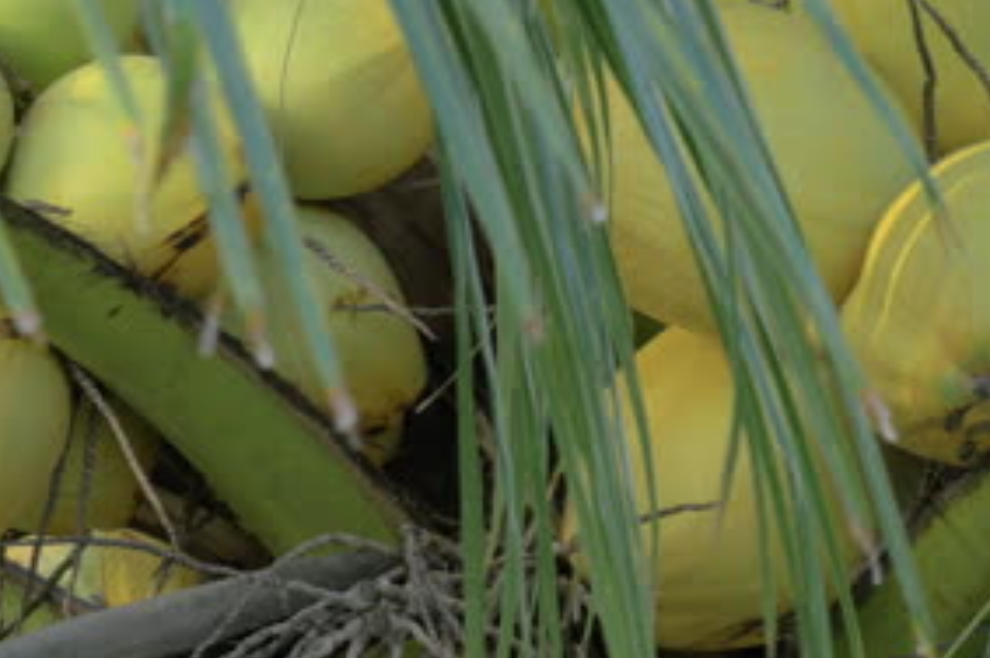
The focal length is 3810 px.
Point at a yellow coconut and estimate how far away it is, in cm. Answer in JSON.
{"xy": [806, 162], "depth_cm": 270.1}
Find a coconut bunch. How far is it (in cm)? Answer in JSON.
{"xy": [99, 176], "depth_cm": 277.2}
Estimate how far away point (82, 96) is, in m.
2.830
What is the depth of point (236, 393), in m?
2.749
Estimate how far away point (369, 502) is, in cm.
281.7
